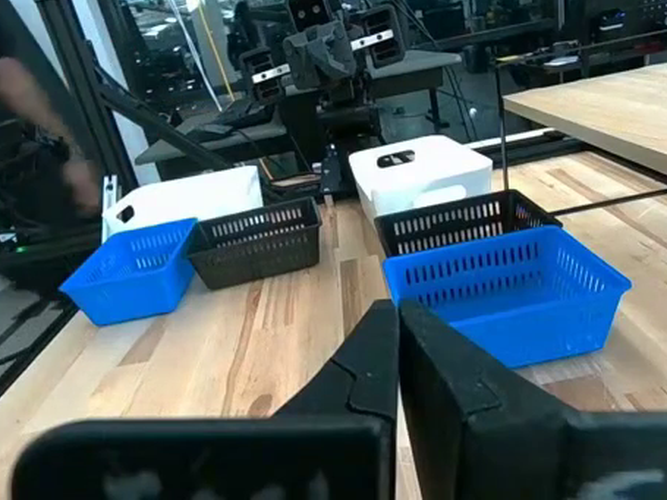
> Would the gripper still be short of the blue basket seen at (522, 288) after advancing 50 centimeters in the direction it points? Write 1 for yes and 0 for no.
0
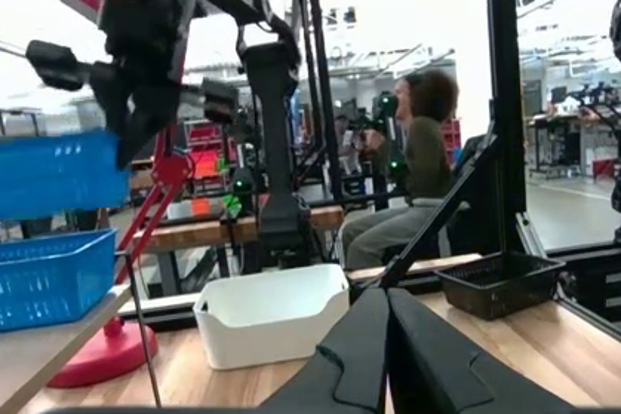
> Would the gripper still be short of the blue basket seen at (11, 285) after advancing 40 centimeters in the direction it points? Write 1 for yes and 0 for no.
0
